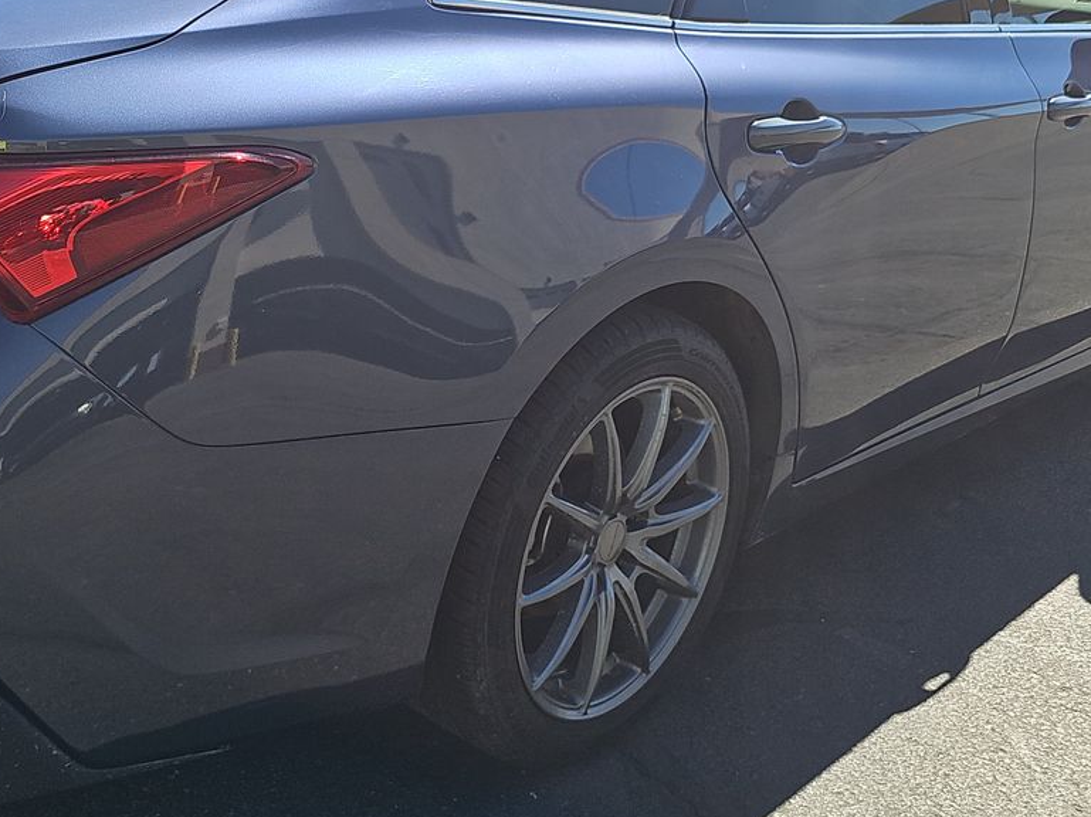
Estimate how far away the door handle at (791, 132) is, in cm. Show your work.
Opposite edges: (747, 135), (845, 133)
Actual size ≈ 13.8 cm
Size in the image = √((845 - 747)² + (135 - 133)²) = 98 px
Focal length ≈ 1510 px
Depth = focal length · actual size / size in the image = 1510 · 13.8 / 98 = 212.6 cm
